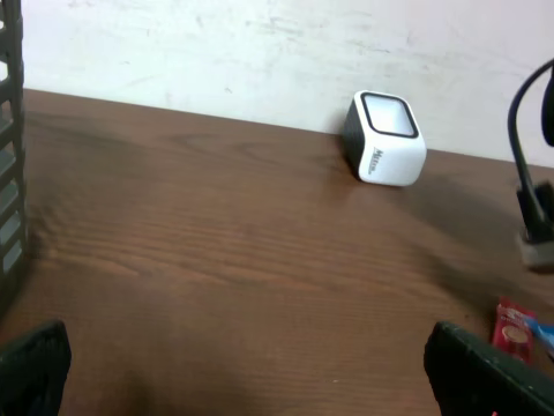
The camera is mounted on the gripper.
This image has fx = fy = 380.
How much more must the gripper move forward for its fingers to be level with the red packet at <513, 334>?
Around 6.6 in to go.
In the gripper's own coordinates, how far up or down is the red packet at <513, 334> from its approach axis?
Move 6.5 in down.
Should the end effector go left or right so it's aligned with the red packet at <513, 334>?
I'd say right.
